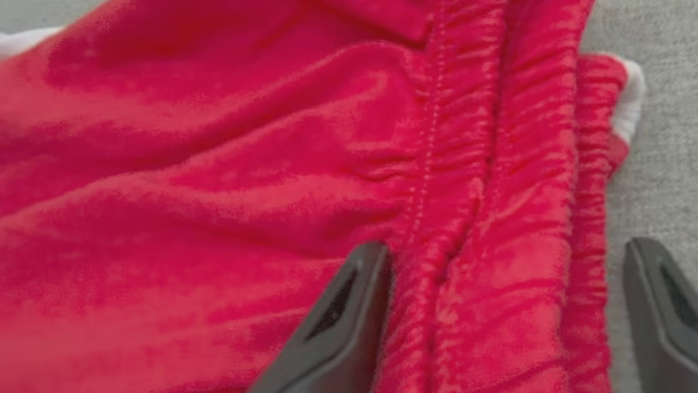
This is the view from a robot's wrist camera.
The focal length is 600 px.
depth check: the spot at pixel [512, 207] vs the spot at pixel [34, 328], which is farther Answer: Of the spot at pixel [512, 207] and the spot at pixel [34, 328], the camera is farther from the spot at pixel [34, 328].
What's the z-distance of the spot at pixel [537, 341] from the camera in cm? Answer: The spot at pixel [537, 341] appears at a camera distance of 7.3 cm.
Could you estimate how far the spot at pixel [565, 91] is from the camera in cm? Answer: The scene depth at the spot at pixel [565, 91] is 9.4 cm.
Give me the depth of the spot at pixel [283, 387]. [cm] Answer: The scene depth at the spot at pixel [283, 387] is 7.9 cm.
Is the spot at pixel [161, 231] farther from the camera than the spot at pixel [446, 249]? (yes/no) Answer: yes
